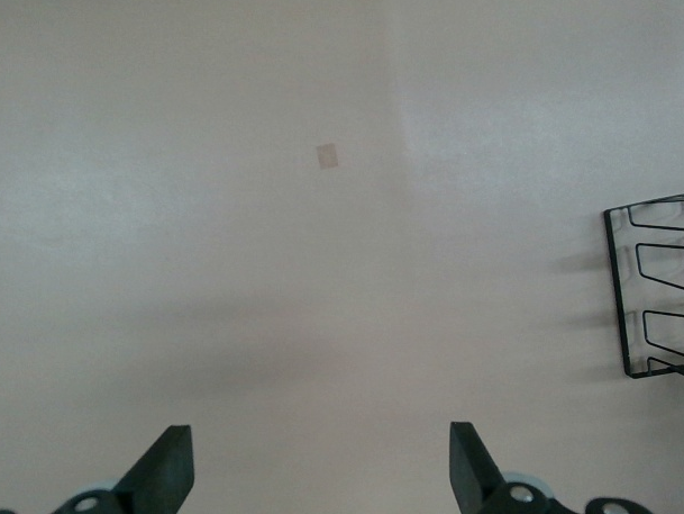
**How far from the surface at <173, 223> is the surface at <244, 380>? [millimetres] Digits only.**
231

**Roughly how far is the surface at <215, 415> from the surface at <610, 357> in the actual scene? [millimetres] Digits only.**
540

**What's the depth to the surface at <19, 215>? [millimetres] Digits only.**
588

